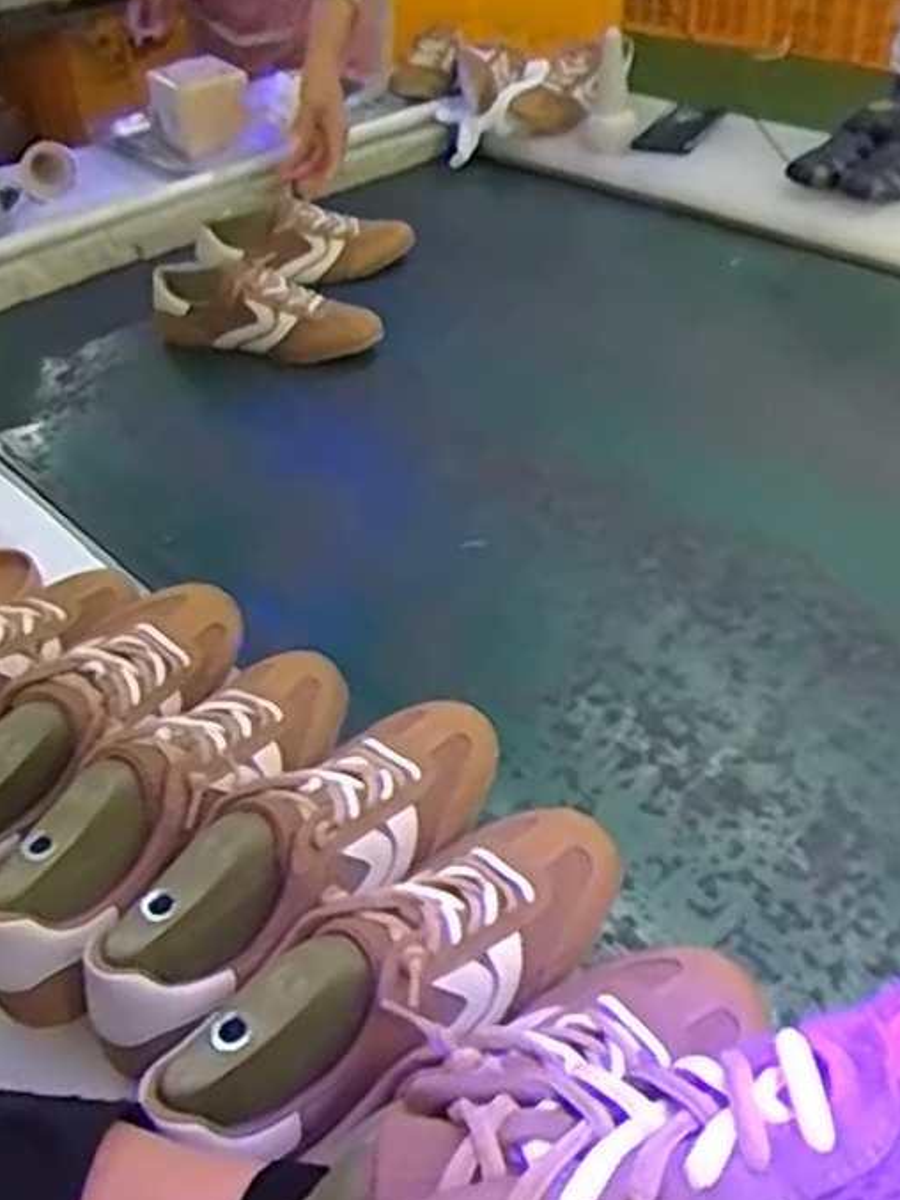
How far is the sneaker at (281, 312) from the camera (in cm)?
116.3
